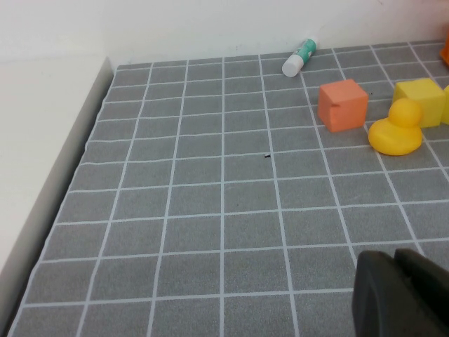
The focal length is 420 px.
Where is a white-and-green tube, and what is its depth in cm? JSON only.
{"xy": [300, 56], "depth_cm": 57.7}
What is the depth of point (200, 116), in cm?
51.6
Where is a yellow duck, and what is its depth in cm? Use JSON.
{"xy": [396, 128], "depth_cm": 41.3}
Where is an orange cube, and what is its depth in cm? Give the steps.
Position in the image: (342, 106)
Opposite edges: (318, 110), (367, 101)
Size in pixels = sqrt((367 - 318)^2 + (110 - 101)^2) = 50 px
Actual size ≈ 5.6 cm
Depth = focal length * actual size / size in pixels = 420 * 5.6 / 50 = 47.0 cm
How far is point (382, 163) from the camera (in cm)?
41.3
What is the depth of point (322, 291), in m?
0.311
